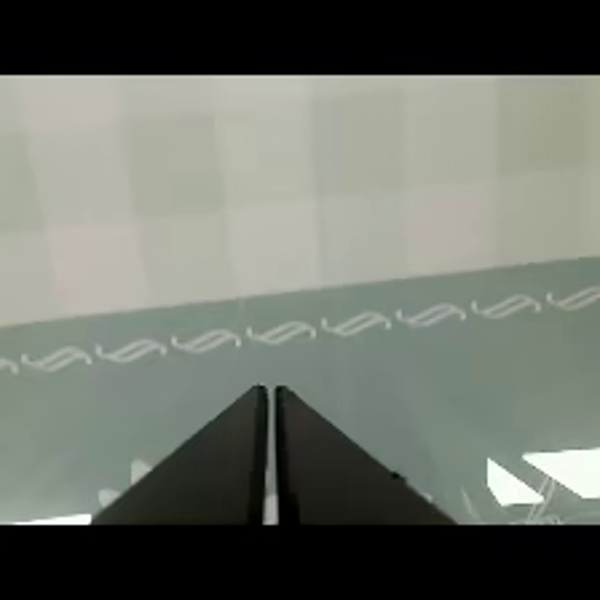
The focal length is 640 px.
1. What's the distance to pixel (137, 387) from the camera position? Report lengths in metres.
0.309m.
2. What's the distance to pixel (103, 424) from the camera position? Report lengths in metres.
0.314m.
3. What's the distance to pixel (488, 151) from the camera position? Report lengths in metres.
0.280m.
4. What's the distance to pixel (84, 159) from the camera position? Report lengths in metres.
0.273m.
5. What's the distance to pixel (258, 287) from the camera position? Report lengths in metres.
0.297m.
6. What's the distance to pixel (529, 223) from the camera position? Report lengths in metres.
0.292m.
